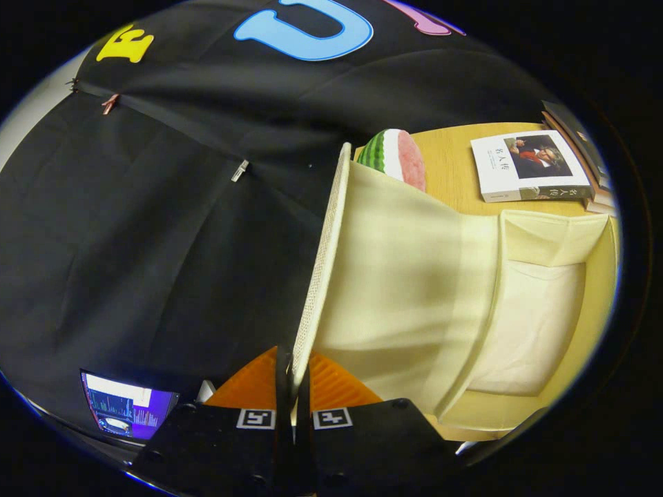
Input: Tell me how far into the scene the watermelon slice toy located at (398,155) sits, measured from the camera.
Output: 409 millimeters
Input: Tell me how far into the scene the wooden desk located at (454,166) sits, measured from the camera.
Output: 455 millimeters
Input: Tell me how far into the scene the point at (400,280) sits, measured from the camera.
Output: 200 millimeters
Input: Tell me how far into the scene the point at (222,132) sits, measured from the camera.
Output: 692 millimeters
Input: Tell me how far into the scene the point at (274,128) sits, measured from the camera.
Output: 682 millimeters
Input: Tell me how far into the scene the point at (284,139) sits, measured from the camera.
Output: 725 millimeters
Input: More than 2100 millimeters between the camera and the point at (263,266)?
Output: No
Input: distance from camera to the point at (208,373)?
Output: 673 millimeters
